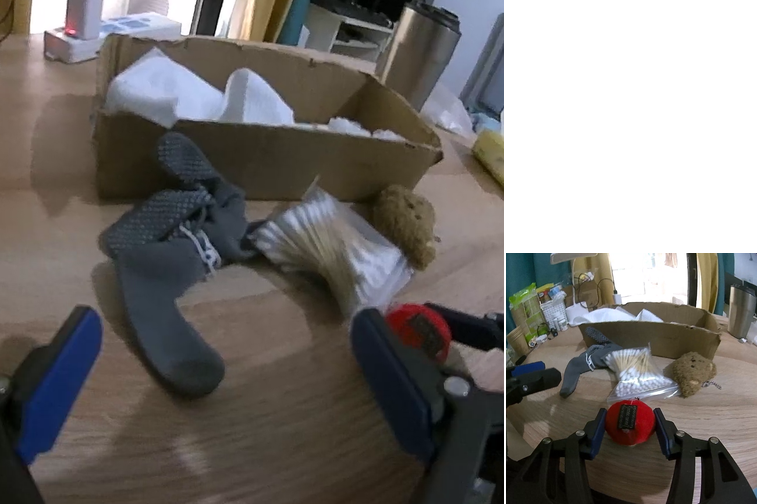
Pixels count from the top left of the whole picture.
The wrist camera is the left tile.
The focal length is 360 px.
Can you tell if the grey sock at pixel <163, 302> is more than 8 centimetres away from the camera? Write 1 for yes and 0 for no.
1

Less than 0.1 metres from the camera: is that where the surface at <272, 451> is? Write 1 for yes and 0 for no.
0

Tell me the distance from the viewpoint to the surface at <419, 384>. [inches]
~3.0 inches

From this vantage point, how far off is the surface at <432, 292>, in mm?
~239 millimetres

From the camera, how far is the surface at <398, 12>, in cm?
~143.7 centimetres

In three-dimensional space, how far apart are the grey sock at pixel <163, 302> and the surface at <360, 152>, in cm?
~15.8 centimetres

